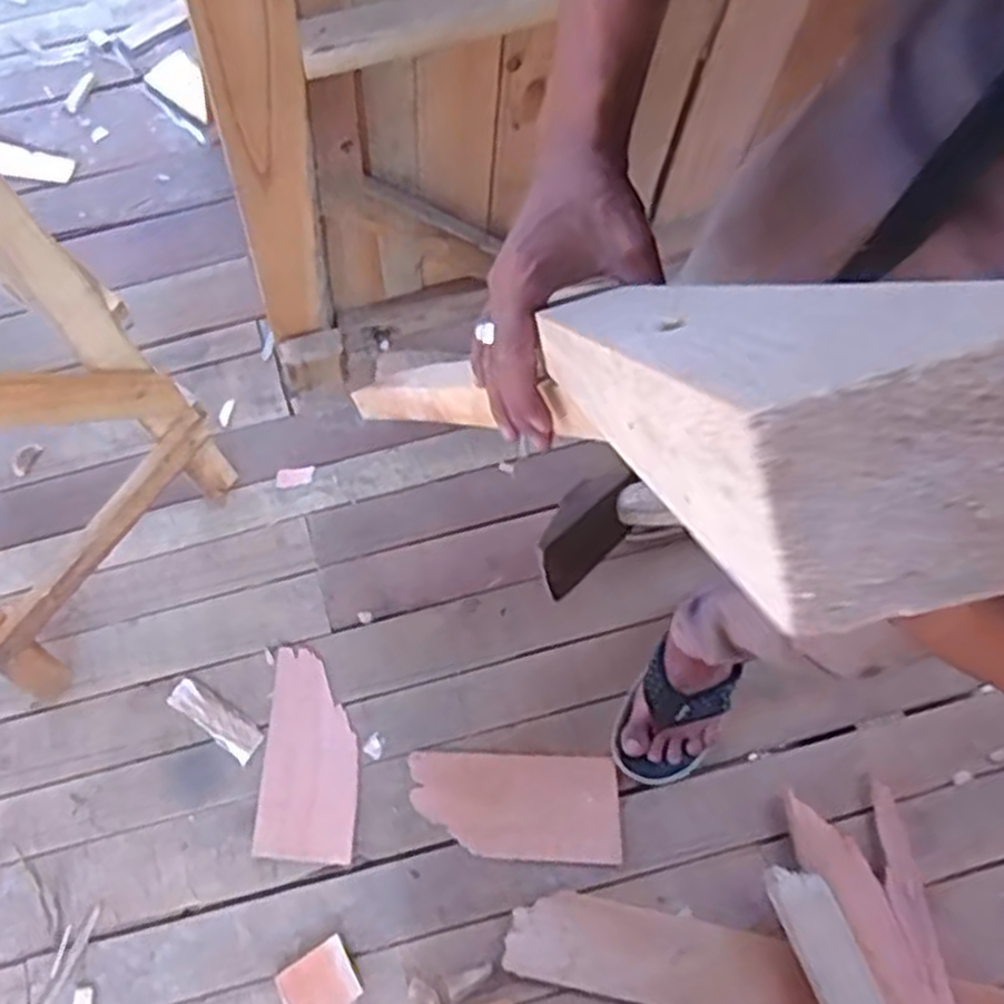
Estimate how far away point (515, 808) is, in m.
1.014
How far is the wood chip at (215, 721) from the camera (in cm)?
107.7
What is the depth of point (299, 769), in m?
1.045
